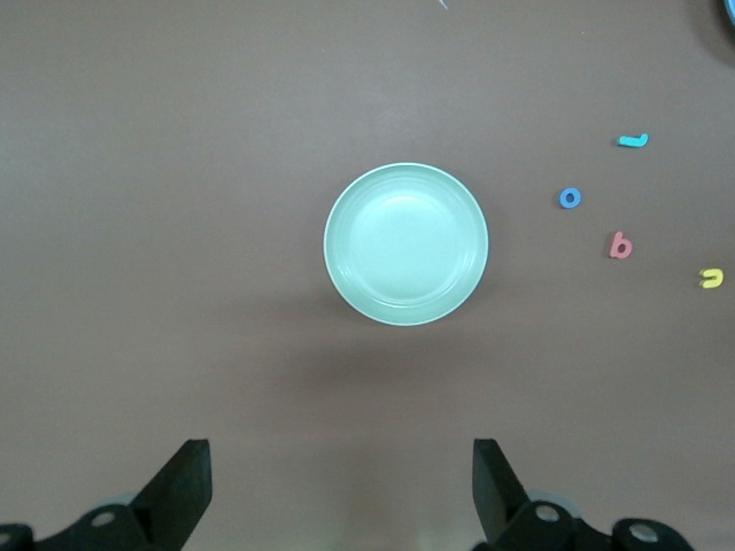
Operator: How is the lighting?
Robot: The lighting is soft and rather dim, with faint reflections and blurry shadows on the surface.
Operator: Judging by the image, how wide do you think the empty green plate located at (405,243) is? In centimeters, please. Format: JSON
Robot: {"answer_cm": 19.9}
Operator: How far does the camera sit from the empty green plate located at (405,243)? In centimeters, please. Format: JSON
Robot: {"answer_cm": 55.6}
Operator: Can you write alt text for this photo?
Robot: An overhead view of a mint-green plate on a grey-brown surface, with small colourful letter-shaped pieces to its right and two black gripper fingers below.
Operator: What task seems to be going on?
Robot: The gripper may be about to pick up the small letter-shaped pieces and put them on the plate, but it isn't holding anything yet.
